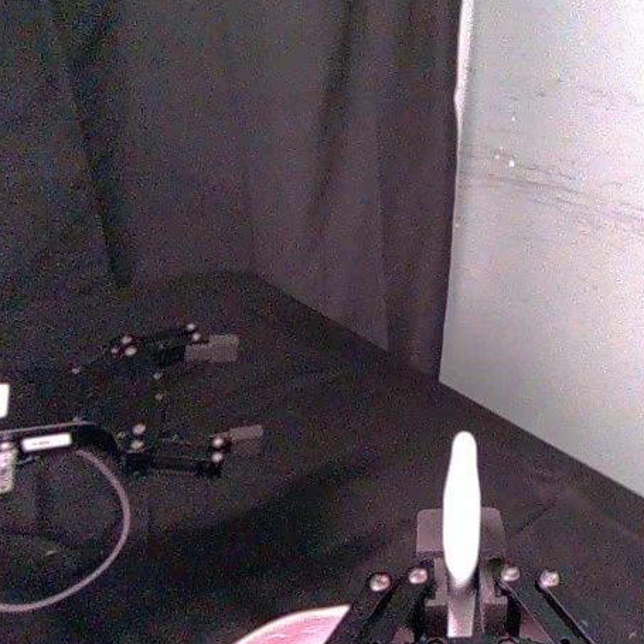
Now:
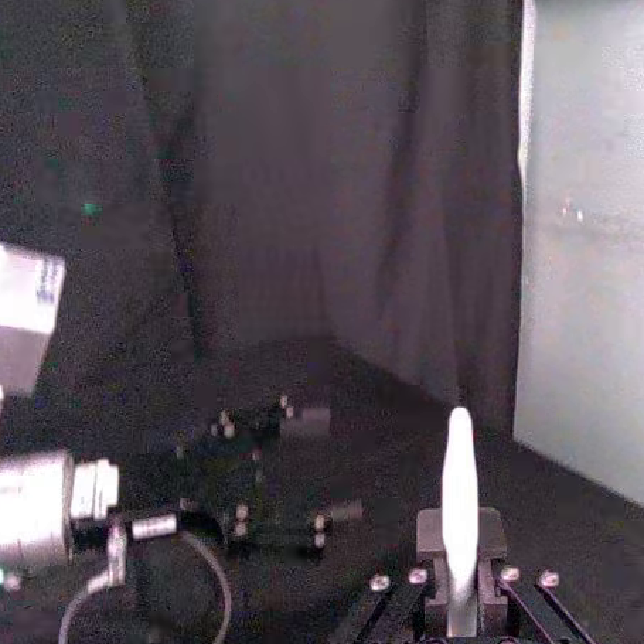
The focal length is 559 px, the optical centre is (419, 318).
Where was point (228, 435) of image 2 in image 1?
[129, 355]
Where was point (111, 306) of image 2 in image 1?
[16, 227]
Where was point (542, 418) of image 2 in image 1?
[466, 362]
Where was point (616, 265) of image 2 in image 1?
[542, 215]
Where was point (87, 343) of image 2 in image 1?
out of view
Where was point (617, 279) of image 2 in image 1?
[543, 229]
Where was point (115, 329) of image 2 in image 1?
[22, 251]
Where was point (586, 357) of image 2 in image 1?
[510, 304]
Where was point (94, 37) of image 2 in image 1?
out of view
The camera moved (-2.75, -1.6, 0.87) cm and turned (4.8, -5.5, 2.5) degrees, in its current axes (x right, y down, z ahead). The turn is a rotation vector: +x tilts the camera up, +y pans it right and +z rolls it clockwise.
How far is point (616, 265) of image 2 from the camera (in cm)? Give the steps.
In image 1: (542, 215)
Lens distortion: small
With the camera's turn undone = (542, 215) rotated by (-4.8, 5.5, -2.5) degrees = (594, 254)
Parallax in x = 594 − 616 = -22 px
Pixels from centre = 594 − 419 = 175 px
Depth = (focal length × move right − pixels from centre × move ahead) ÷ parallax = (559 × (-2.75) − 175 × 0.87) ÷ (-22) = (-1537.25 − 152.25) ÷ (-22) = -1689.5 ÷ (-22) = 76.8 cm
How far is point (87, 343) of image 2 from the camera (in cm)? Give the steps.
In image 1: out of view, so can't triangulate
Depth ≈ 67.4 cm
